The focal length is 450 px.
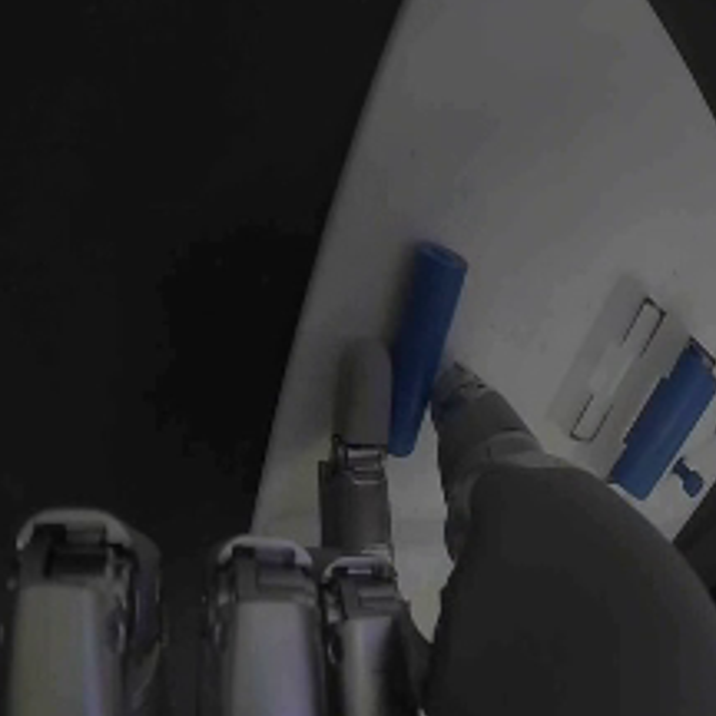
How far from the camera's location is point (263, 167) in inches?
4.18

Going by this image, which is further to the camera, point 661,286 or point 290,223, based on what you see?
point 661,286

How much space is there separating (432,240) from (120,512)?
0.377 ft

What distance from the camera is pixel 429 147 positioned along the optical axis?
11.3cm

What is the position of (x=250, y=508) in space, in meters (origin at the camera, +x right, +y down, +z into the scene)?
(-0.037, 0.040, 0.146)

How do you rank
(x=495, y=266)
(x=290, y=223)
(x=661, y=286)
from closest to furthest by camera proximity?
(x=290, y=223), (x=495, y=266), (x=661, y=286)

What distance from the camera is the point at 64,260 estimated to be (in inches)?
3.86

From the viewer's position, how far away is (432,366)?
12.6cm

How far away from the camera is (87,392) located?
11.2cm

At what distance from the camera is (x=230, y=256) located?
113 mm

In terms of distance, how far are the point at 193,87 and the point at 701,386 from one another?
19.9cm

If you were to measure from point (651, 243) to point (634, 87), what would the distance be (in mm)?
53

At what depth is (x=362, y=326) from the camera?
0.129 m

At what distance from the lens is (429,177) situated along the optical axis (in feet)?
0.383

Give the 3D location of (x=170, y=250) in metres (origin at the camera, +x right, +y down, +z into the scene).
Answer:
(-0.046, -0.023, 0.107)

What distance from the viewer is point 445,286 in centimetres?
11.9

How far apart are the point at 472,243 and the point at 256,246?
6.1 centimetres

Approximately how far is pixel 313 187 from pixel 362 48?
0.097 ft

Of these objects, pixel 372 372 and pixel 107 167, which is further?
pixel 372 372

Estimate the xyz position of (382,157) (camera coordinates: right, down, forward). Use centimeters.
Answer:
(0.5, -4.0, 11.1)

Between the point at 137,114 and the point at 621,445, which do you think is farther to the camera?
the point at 621,445

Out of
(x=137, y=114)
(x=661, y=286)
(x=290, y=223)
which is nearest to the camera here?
(x=137, y=114)

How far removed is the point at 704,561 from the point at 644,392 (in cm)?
41.9
